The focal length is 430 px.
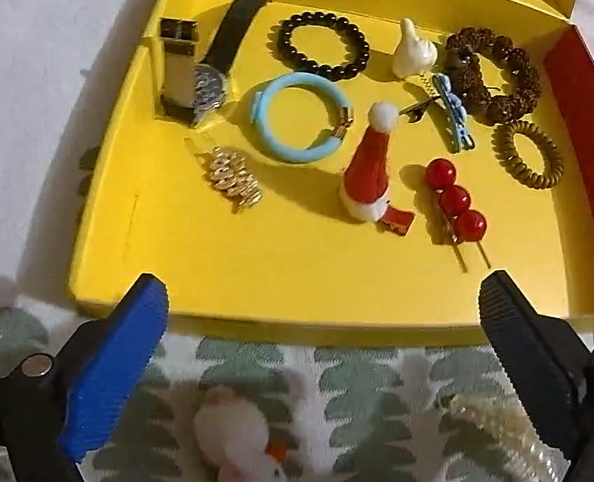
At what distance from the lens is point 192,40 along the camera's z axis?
196 mm

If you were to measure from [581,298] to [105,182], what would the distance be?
0.298 metres

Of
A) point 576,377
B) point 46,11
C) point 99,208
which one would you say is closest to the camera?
point 576,377

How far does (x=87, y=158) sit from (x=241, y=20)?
0.130 metres

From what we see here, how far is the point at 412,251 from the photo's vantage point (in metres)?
0.243

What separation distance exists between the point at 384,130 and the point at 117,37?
0.195m

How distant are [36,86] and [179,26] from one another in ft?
0.404

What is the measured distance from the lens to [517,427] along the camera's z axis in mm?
209

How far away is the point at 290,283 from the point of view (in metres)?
0.228

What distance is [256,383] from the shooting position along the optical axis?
0.223 m

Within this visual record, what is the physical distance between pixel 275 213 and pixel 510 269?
150 mm

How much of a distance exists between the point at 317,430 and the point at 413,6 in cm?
30.9

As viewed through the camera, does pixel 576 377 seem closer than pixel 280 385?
Yes

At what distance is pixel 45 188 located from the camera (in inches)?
8.61

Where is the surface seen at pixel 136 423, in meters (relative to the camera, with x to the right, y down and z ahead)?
(-0.083, 0.098, 0.201)

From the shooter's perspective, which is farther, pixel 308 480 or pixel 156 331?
pixel 308 480

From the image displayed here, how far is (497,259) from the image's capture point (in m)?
0.251

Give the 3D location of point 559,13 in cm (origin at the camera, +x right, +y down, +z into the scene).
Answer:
(23.4, -19.1, 29.2)

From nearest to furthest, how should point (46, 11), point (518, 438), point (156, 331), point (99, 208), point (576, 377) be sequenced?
point (576, 377)
point (156, 331)
point (99, 208)
point (518, 438)
point (46, 11)

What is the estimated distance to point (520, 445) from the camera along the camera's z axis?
0.676 ft

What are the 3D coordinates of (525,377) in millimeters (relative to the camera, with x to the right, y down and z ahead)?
(51, 34, 87)

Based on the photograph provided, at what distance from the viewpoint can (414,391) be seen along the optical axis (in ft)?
0.767

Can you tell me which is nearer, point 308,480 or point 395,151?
point 308,480
